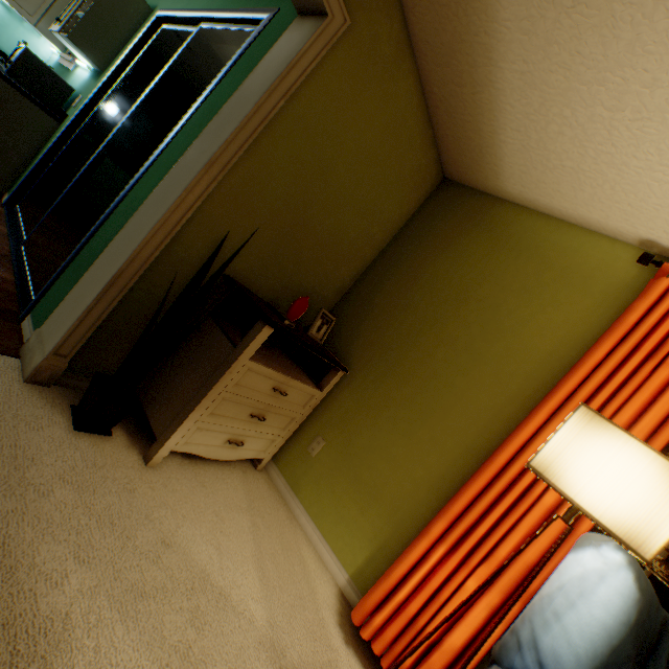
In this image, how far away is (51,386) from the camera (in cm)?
159

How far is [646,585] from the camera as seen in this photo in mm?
1054

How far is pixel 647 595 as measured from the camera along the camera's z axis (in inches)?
41.1

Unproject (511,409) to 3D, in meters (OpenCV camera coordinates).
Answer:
(0.96, 0.41, 1.82)

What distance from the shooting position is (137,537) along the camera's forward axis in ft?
4.19

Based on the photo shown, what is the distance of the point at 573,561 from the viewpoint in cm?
111

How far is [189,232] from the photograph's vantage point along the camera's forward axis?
63.5 inches

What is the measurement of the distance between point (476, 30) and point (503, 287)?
128 cm

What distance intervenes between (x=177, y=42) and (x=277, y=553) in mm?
4122

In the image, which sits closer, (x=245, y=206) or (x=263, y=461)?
(x=245, y=206)

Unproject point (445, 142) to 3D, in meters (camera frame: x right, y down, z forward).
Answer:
(0.74, -1.28, 2.23)

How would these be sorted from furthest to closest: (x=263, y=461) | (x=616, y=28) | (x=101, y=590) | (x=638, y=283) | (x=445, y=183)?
1. (x=445, y=183)
2. (x=263, y=461)
3. (x=638, y=283)
4. (x=616, y=28)
5. (x=101, y=590)

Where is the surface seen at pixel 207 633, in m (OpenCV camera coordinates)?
(-0.44, 1.05, 1.17)

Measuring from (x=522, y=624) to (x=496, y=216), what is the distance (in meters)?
2.16

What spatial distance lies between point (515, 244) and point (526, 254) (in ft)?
0.34

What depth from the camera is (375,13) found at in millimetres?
1581

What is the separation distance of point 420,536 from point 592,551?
28.4 inches

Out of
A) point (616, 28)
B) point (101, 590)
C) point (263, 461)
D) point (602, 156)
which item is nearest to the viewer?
point (101, 590)

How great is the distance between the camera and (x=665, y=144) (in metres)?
1.33

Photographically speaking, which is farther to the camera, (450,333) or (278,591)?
(450,333)

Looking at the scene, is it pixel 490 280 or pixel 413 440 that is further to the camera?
pixel 490 280

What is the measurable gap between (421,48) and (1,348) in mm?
2568

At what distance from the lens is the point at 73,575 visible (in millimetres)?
1031
